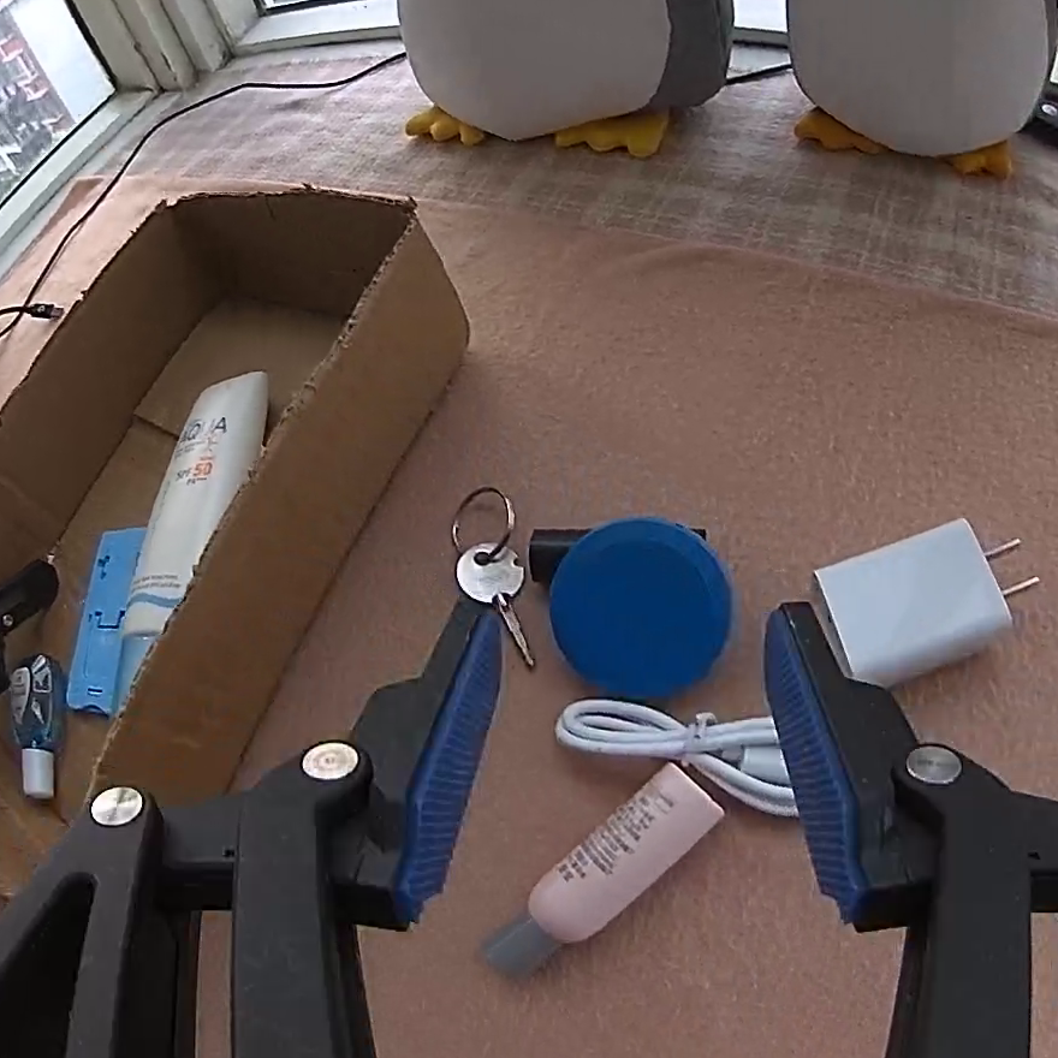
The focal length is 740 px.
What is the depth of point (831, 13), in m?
0.271
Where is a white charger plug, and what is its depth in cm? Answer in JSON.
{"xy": [916, 600], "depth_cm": 18.0}
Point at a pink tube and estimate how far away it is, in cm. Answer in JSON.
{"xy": [613, 856], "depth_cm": 16.0}
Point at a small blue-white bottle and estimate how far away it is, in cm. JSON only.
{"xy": [33, 700], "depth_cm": 19.5}
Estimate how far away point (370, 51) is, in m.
0.478
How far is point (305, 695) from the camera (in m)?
0.213
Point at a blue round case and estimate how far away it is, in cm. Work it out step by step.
Position in the image: (639, 606)
Edges: (618, 519), (665, 700)
Size in the image = √((665 − 618)² + (700 − 519)²) = 187 px
True size ≈ 5.1 cm
Depth = focal length × true size ÷ size in the image = 740 × 5.1 ÷ 187 = 20.2 cm
